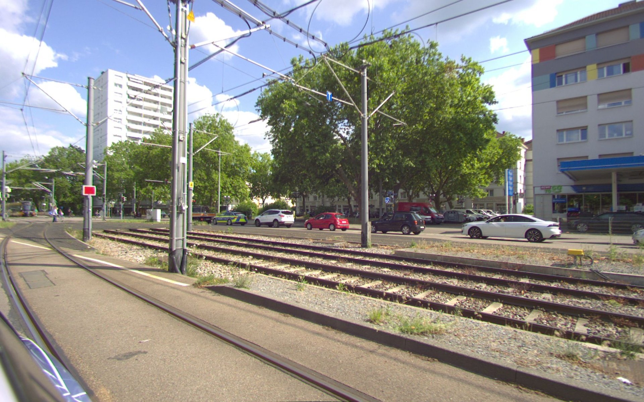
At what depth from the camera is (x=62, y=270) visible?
7928mm

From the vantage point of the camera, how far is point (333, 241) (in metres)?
15.8

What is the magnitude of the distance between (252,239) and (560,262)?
13.8 m

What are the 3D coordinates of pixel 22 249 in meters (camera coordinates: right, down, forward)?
(-10.75, 1.76, 12.24)

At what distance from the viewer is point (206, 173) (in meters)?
71.2

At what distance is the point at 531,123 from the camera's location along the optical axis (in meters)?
35.3

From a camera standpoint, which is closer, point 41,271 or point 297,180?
point 41,271

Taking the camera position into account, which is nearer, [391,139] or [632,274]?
[632,274]

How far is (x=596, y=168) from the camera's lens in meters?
22.6

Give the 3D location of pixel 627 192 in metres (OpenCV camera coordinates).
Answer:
(27.63, -0.64, 29.81)

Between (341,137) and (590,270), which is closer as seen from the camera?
(590,270)

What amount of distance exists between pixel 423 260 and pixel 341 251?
304 centimetres

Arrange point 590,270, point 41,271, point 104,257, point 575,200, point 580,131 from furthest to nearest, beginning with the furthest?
point 575,200, point 580,131, point 104,257, point 590,270, point 41,271

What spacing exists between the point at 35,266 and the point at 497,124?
47.2 meters

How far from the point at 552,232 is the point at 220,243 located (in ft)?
52.5

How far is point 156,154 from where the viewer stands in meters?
62.5

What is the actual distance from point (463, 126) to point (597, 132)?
11.7 meters

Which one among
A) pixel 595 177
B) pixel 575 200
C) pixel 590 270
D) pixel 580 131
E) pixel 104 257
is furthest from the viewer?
pixel 575 200

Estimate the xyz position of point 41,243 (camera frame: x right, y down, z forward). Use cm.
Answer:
(-1222, 186, 1485)

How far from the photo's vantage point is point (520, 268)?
9.35 meters

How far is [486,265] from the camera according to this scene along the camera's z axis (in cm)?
1002

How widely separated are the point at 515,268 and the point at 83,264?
11833mm

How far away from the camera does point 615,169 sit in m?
23.4
